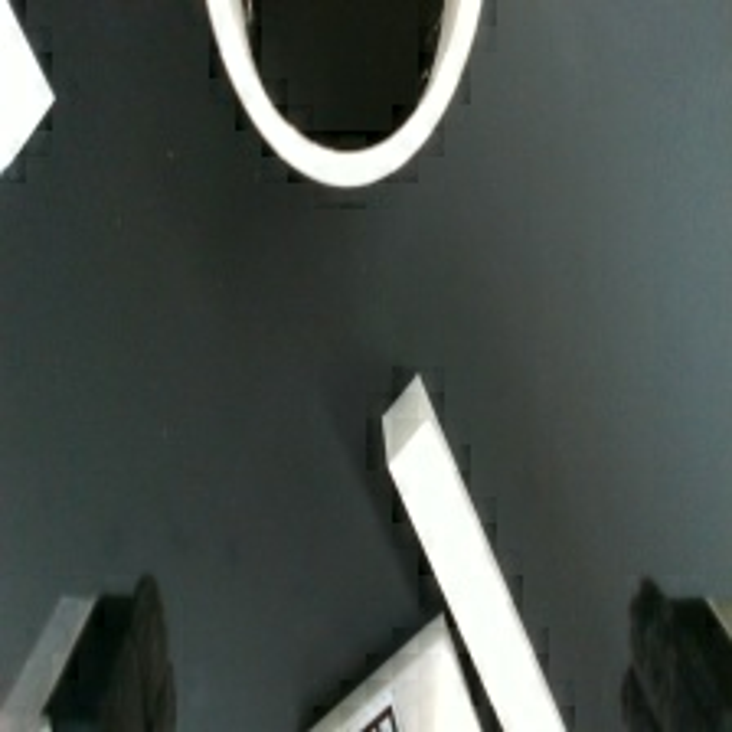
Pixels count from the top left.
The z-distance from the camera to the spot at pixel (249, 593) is 25.0 cm.
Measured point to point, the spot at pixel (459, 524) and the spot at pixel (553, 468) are 6.0 cm apart.
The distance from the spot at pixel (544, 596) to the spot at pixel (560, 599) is 0.9 cm.
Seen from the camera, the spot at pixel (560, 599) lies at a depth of 26.2 cm.
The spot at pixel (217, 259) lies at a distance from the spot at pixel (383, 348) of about 7.6 cm.
